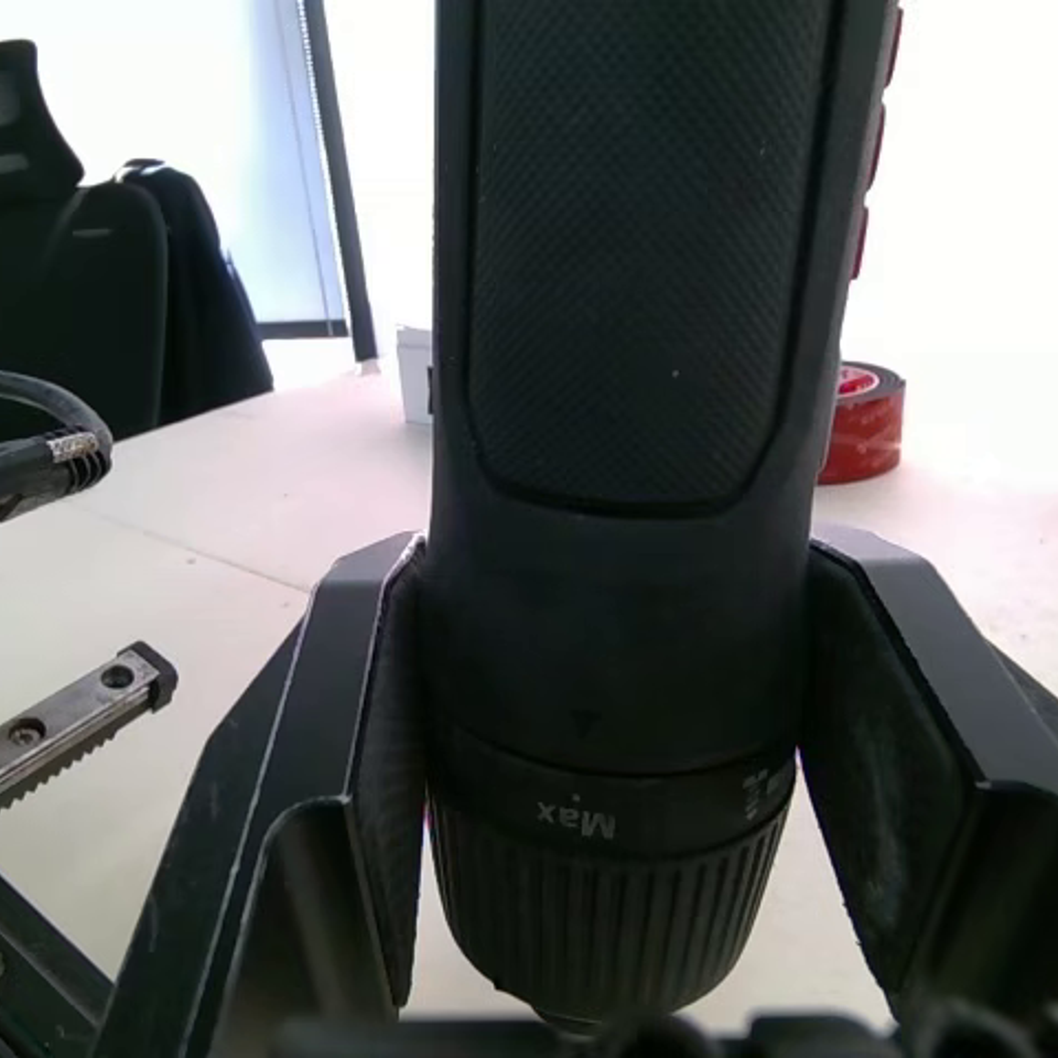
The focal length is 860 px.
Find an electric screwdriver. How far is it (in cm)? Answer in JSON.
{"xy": [655, 159], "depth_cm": 6.0}
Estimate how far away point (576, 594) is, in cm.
7.1
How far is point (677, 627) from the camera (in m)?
0.071
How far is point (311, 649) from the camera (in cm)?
7.2
